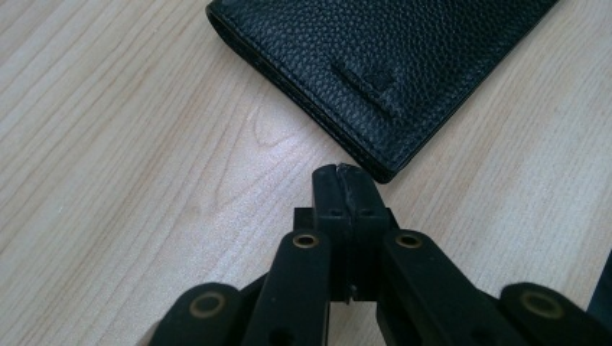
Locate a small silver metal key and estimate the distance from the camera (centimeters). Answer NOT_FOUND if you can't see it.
NOT_FOUND

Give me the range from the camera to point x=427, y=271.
6.1 centimetres

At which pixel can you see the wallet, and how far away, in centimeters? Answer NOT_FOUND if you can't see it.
x=390, y=65, 11.0 centimetres

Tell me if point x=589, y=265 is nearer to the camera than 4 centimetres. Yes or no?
No

